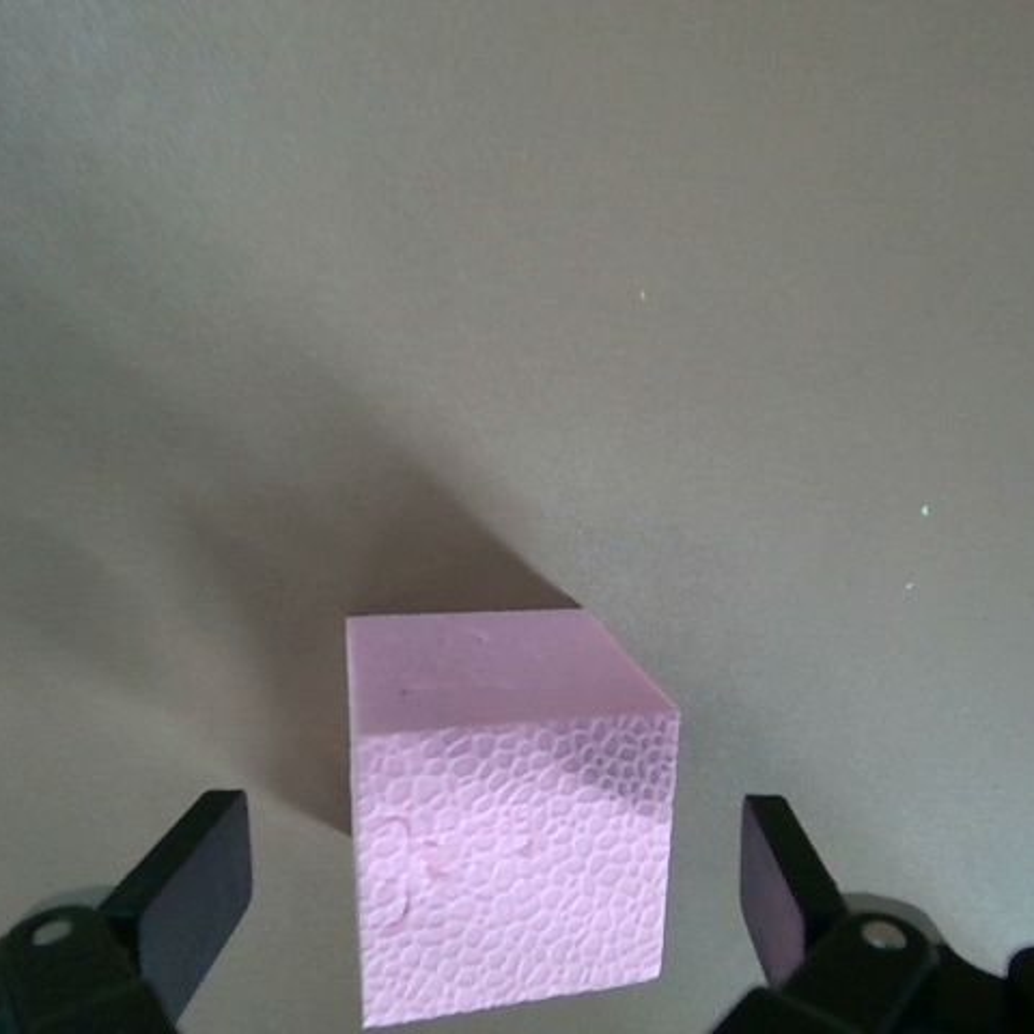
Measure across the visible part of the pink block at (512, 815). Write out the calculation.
Actual span ~ 5.8 cm
Edge pixels: (353, 821), (672, 810)
Apparent span = sqrt((672 - 353)**2 + (821 - 810)**2) = 319 px
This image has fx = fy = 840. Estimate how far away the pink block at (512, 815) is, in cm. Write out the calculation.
Depth = focal length * actual span / apparent span = 840 * 5.8 / 319 = 15.3 cm
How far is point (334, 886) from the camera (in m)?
0.213
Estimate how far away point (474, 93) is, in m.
0.179
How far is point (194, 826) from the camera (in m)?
0.134
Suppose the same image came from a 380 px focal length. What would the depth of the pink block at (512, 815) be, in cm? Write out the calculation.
Depth = focal length * actual span / apparent span = 380 * 5.8 / 319 = 6.9 cm
